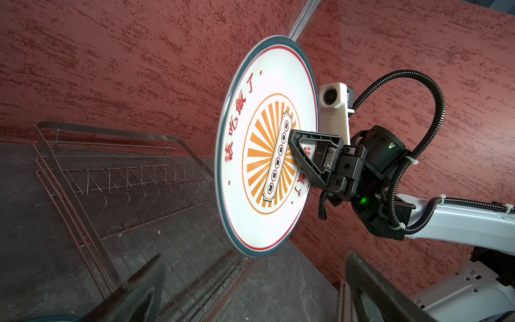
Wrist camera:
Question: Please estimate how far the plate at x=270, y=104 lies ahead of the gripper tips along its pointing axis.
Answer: About 10.3 cm, forward only.

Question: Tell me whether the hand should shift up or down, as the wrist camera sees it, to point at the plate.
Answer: It's up.

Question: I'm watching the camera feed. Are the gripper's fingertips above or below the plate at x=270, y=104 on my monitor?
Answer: In the photo, the gripper's fingertips are below the plate at x=270, y=104.

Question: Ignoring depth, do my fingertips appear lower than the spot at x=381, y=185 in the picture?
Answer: Yes.

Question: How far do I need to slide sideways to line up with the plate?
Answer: I'd say 1.6 cm to the right.

